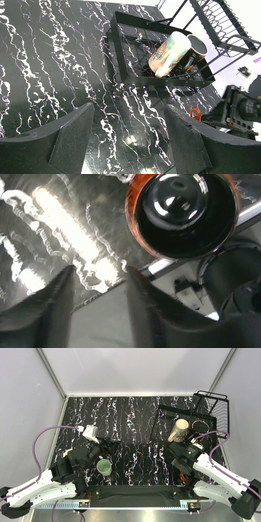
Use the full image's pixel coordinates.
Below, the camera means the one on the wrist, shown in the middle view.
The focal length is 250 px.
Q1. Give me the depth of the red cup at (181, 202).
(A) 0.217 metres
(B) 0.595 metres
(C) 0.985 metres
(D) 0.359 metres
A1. A

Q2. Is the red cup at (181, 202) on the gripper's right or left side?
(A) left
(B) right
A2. B

